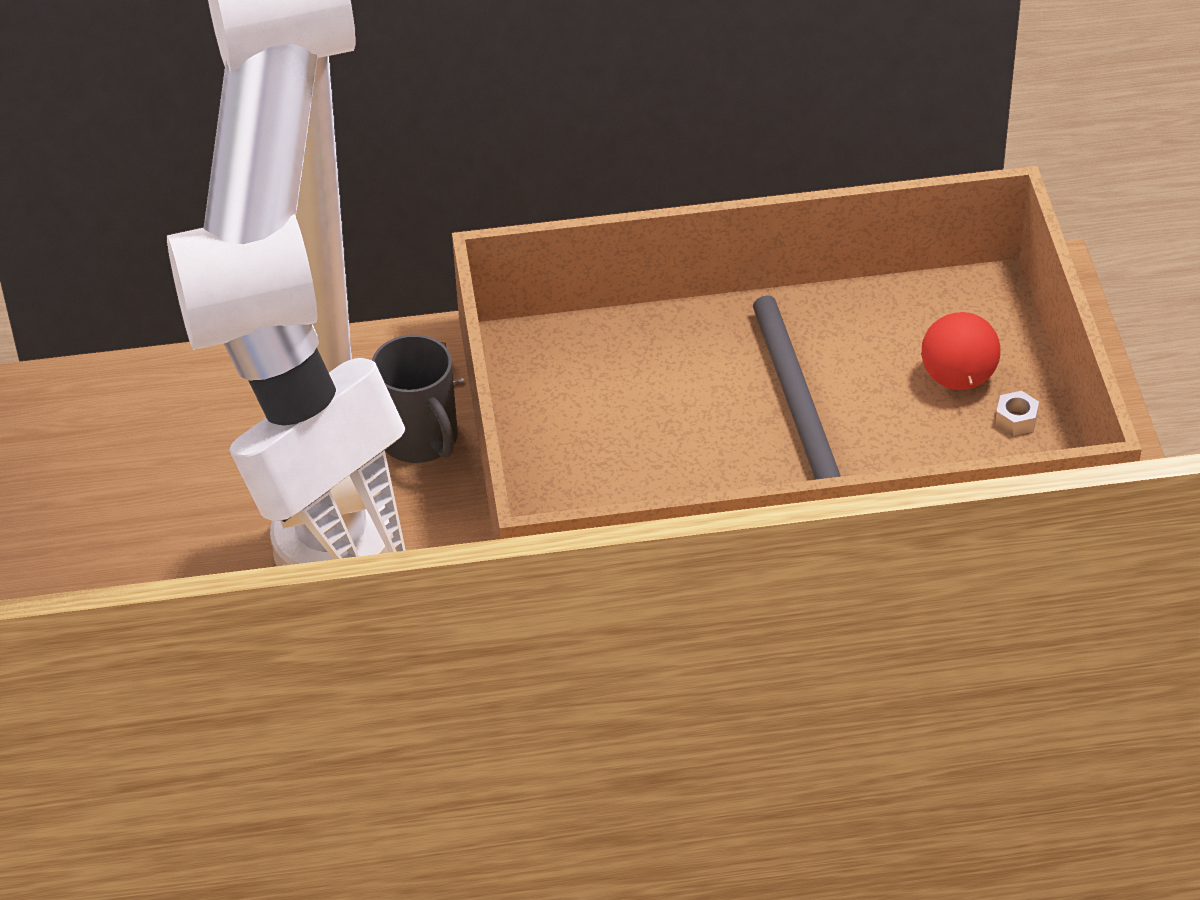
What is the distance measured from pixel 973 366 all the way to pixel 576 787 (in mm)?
666

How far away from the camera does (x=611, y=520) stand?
271.5cm

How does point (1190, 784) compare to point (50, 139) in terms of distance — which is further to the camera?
point (50, 139)

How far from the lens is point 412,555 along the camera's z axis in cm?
229.8

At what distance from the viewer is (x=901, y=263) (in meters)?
3.08

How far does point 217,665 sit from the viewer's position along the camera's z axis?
2.34 metres

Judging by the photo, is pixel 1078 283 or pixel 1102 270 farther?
pixel 1102 270

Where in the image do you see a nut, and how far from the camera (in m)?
(1017, 421), 2.909 m

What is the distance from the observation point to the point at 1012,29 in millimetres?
3346

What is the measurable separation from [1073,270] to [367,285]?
3.082 feet

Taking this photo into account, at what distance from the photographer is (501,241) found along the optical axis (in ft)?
9.76

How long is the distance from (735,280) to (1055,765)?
2.284 feet

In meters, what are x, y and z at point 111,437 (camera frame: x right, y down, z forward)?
(-0.487, -0.012, 2.957)

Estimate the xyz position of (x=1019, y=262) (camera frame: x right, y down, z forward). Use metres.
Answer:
(0.438, -0.196, 3.092)

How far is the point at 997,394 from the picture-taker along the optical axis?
9.720 ft

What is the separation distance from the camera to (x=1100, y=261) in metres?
4.08

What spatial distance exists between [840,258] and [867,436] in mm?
227

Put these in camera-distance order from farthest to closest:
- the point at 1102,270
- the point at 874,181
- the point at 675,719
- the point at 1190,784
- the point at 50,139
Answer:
the point at 1102,270, the point at 874,181, the point at 50,139, the point at 1190,784, the point at 675,719
